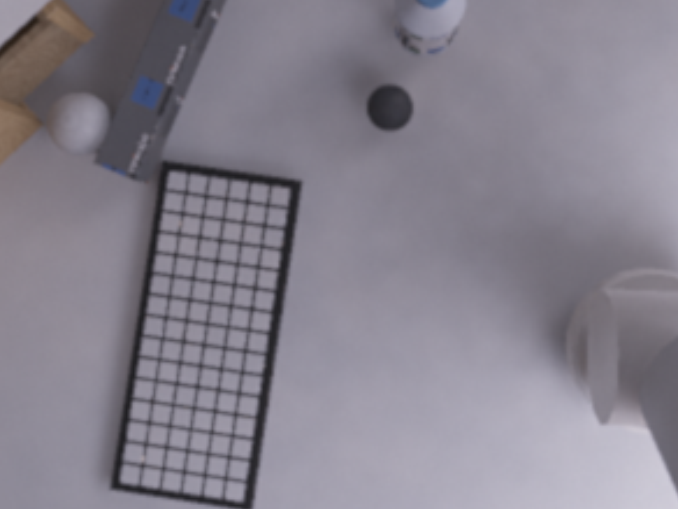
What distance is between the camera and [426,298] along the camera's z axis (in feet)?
2.859

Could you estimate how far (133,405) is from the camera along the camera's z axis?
86.8 centimetres

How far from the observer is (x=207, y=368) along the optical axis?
2.846ft

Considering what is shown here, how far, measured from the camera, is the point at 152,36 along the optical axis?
32.75 inches

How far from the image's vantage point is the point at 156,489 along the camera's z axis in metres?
0.871

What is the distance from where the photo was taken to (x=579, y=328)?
2.727 ft

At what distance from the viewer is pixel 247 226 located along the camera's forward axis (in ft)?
2.827

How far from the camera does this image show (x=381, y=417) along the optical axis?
87.5cm
